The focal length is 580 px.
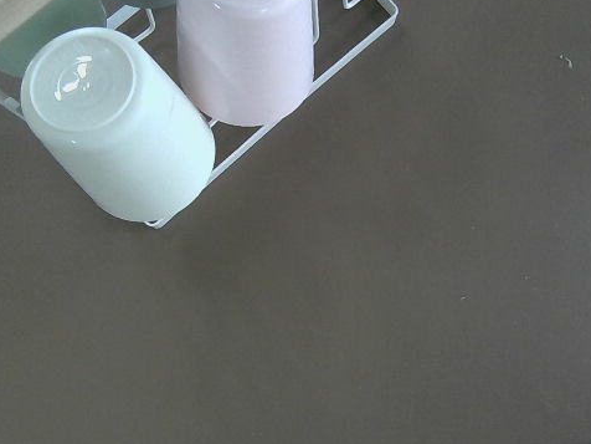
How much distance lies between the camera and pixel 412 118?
15.96 inches

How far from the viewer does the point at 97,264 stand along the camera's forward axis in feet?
1.30

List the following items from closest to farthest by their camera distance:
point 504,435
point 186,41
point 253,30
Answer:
1. point 253,30
2. point 186,41
3. point 504,435

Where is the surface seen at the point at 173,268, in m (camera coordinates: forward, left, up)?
(0.394, 0.083, -0.031)

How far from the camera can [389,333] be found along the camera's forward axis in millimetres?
388

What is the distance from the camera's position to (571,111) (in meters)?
0.41

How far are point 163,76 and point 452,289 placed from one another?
239mm

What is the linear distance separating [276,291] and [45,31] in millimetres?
207

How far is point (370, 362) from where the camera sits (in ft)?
1.27

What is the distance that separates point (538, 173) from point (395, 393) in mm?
182

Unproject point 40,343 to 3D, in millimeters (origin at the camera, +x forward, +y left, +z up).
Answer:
(389, 170, -81)

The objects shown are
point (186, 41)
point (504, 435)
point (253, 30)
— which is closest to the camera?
point (253, 30)

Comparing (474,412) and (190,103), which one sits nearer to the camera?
(190,103)

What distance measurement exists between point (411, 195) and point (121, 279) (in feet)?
0.68

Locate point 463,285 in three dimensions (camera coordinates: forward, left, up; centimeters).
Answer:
(39.2, -11.5, -4.3)

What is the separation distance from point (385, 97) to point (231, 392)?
228mm

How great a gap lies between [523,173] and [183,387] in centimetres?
27.5

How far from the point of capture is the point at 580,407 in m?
0.38

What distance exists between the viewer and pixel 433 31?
41.3cm

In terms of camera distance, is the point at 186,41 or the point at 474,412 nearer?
the point at 186,41

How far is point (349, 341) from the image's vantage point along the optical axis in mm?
388

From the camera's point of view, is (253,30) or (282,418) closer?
(253,30)

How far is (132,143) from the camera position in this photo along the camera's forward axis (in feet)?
0.81
